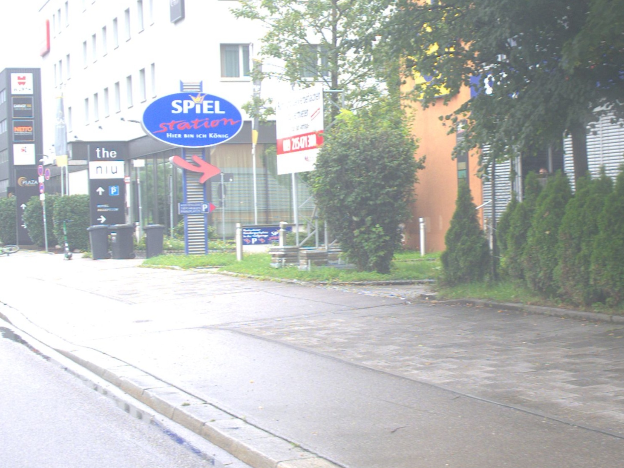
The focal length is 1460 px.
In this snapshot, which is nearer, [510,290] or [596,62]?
[596,62]

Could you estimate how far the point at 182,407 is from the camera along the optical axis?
1117 cm

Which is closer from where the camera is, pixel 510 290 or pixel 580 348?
pixel 580 348

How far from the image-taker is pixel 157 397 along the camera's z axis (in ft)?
39.6

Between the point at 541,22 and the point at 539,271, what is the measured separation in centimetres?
302

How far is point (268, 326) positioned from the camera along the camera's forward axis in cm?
1764

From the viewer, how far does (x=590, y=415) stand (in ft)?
31.2

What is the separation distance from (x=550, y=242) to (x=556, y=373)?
458 centimetres

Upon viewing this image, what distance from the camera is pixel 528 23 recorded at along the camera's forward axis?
17.4 metres

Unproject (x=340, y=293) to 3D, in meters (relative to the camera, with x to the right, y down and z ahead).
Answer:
(0.43, 0.90, 22.32)

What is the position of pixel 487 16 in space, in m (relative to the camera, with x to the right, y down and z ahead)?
(2.24, -2.75, 18.59)

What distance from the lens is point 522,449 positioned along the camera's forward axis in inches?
333

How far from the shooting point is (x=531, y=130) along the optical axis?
18208 mm

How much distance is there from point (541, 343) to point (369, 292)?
324 inches

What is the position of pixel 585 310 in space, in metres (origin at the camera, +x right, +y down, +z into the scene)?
(2.90, 0.81, 15.47)

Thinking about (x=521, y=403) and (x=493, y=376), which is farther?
(x=493, y=376)

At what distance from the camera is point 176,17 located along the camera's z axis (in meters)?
61.0

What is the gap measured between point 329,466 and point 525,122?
11.2 m

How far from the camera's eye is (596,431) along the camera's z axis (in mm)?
8837

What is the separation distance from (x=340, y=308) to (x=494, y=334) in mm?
4898

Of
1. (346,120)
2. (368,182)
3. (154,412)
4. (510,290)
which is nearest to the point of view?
(154,412)

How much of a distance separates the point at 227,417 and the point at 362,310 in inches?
339

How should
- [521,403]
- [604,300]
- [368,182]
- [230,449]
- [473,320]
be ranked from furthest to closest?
[368,182], [473,320], [604,300], [521,403], [230,449]
